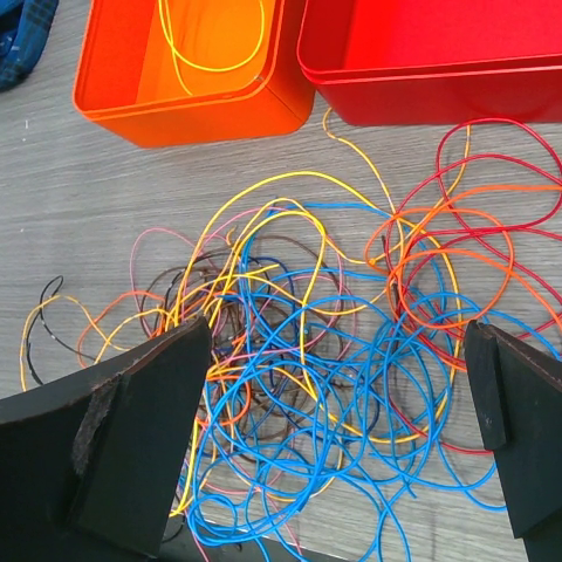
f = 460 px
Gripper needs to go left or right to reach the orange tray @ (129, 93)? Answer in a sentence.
Relative to the end effector, the orange tray @ (129, 93) falls on the left.
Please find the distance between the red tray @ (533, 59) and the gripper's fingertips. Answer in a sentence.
The gap from the gripper tips to the red tray @ (533, 59) is around 16.4 cm.
